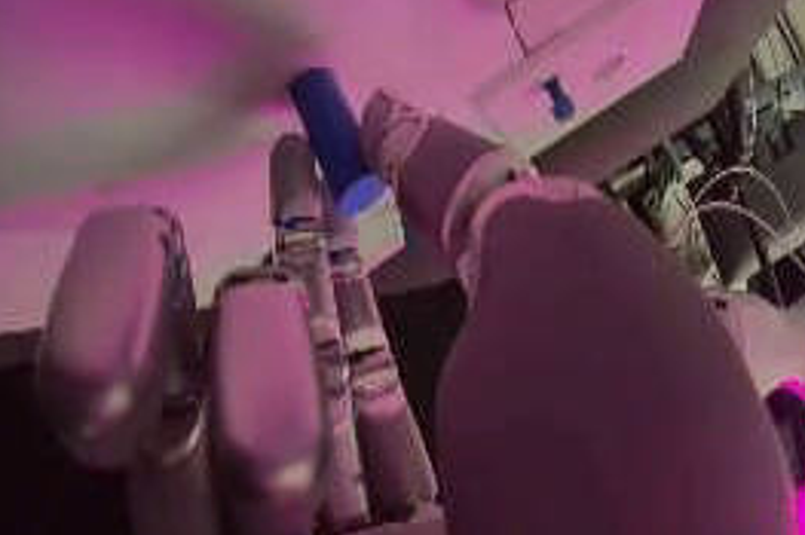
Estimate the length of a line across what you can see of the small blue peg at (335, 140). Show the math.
Physical size ≈ 4.6 cm
Edge pixels: (306, 69), (364, 210)
Apparent size = √((364 - 306)² + (210 - 69)²) = 152 px
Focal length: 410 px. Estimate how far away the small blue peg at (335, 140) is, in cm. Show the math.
Distance from the camera = focal length × physical size / apparent size = 410 × 4.6 / 152 = 12.4 cm
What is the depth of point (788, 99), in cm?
115.6
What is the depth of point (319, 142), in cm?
12.3
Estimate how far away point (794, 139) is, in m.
1.162
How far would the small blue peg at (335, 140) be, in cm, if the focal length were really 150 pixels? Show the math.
Distance from the camera = focal length × physical size / apparent size = 150 × 4.6 / 152 = 4.5 cm
